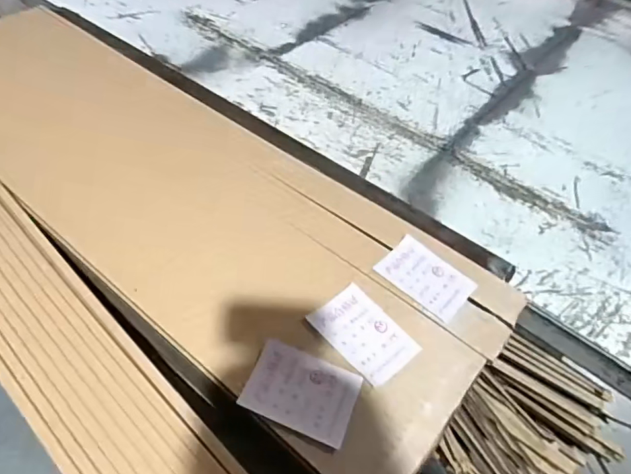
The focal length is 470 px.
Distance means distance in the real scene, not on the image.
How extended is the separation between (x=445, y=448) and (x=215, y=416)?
0.991 meters

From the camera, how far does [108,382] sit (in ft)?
1.454

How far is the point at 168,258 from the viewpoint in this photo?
0.559 metres

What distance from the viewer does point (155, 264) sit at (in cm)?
55.0

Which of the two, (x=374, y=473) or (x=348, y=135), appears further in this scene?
(x=348, y=135)

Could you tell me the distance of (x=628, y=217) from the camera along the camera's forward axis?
826 millimetres

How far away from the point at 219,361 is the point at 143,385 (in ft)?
0.252

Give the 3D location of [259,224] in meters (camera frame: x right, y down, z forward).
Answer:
(-0.074, -0.016, 0.607)

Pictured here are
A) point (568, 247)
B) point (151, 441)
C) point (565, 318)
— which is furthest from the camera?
point (568, 247)

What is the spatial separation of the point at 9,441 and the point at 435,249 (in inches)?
20.86

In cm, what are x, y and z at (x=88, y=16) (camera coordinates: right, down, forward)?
(-54.8, -53.1, 108.6)

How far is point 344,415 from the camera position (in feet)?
1.471

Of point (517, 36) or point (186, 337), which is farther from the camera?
point (517, 36)

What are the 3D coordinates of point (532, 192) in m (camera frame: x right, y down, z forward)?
(0.370, -0.077, 0.838)

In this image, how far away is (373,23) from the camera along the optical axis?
3.903 ft

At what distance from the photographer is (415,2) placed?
4.263 feet

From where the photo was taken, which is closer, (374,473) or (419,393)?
(374,473)

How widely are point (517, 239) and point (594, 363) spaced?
0.662 ft

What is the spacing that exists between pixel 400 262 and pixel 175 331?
0.922 feet

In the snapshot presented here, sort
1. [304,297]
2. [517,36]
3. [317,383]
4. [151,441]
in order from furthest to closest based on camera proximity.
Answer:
[517,36] > [304,297] > [317,383] > [151,441]

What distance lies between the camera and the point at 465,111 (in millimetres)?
985

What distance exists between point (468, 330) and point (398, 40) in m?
0.839

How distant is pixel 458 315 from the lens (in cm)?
54.8
